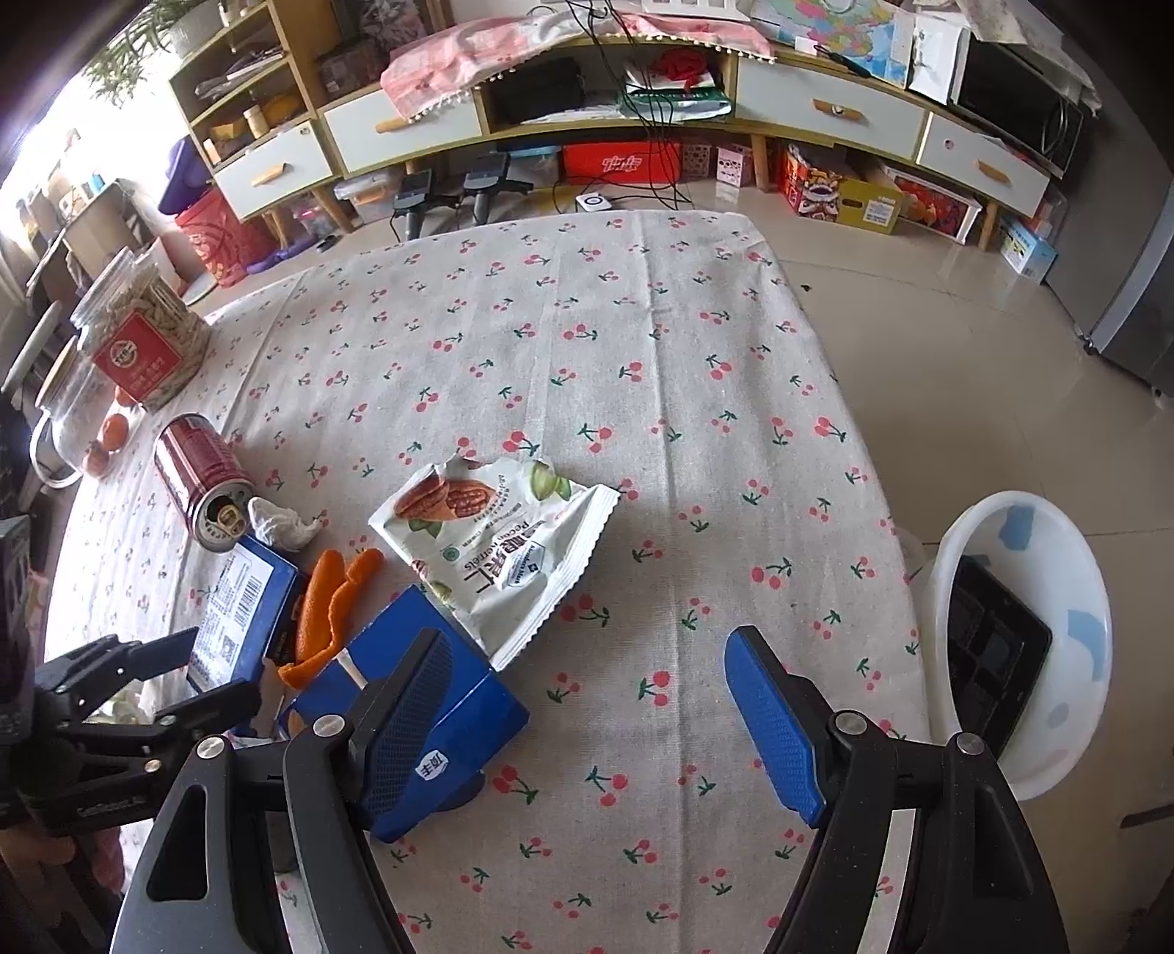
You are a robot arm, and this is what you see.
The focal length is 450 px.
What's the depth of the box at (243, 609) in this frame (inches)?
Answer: Depth: 6.5 in.
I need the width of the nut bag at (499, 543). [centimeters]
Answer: roughly 7.2 cm
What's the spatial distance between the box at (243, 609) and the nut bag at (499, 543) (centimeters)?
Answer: 13.3 cm
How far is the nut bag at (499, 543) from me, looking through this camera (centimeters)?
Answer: It's roughly 18.0 cm from the lens.
